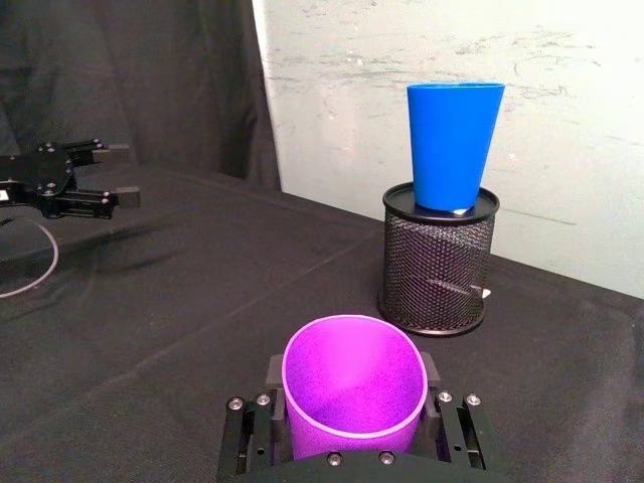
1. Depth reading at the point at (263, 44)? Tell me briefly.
The estimated depth of the point at (263, 44) from the camera is 96.1cm.
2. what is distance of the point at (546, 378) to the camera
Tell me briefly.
The depth of the point at (546, 378) is 25.8cm.
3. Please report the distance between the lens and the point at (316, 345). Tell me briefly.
The estimated depth of the point at (316, 345) from the camera is 16.3cm.
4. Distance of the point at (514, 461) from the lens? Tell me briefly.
The camera is separated from the point at (514, 461) by 20.7cm.
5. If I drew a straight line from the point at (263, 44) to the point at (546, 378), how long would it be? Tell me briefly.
Taking depth into account, the point at (263, 44) and the point at (546, 378) are 95.1cm apart.
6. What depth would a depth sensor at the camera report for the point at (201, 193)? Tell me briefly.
The point at (201, 193) has a depth from the camera of 64.5cm.
